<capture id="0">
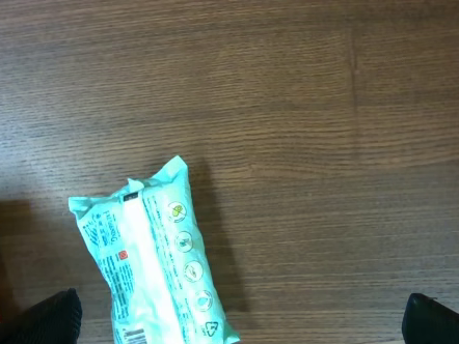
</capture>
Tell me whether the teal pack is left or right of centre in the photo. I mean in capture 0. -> left
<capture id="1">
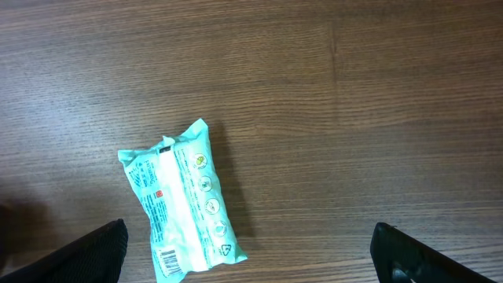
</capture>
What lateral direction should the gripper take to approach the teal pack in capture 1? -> left
